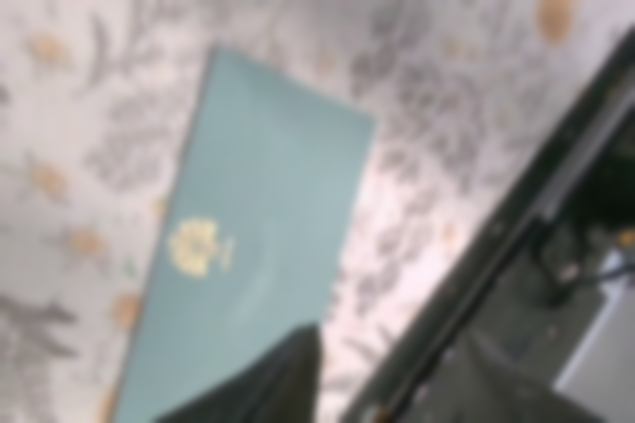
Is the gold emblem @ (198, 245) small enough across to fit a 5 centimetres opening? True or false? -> True
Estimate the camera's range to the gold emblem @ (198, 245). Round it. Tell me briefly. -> The camera is separated from the gold emblem @ (198, 245) by 32 centimetres.
